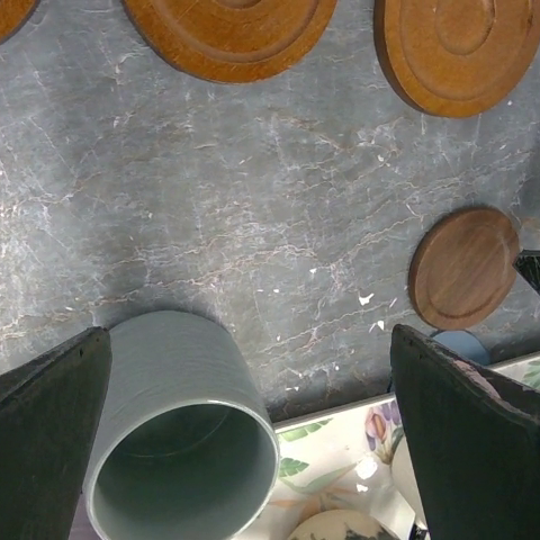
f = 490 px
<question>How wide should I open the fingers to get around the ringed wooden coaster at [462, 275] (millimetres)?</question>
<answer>About 90 mm.</answer>
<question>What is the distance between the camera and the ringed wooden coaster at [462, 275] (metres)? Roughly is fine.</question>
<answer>About 0.34 m.</answer>
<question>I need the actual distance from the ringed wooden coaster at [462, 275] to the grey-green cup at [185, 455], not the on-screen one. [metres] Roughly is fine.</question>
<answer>About 0.22 m.</answer>
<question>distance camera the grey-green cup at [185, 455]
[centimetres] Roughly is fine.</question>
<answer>About 30 cm.</answer>
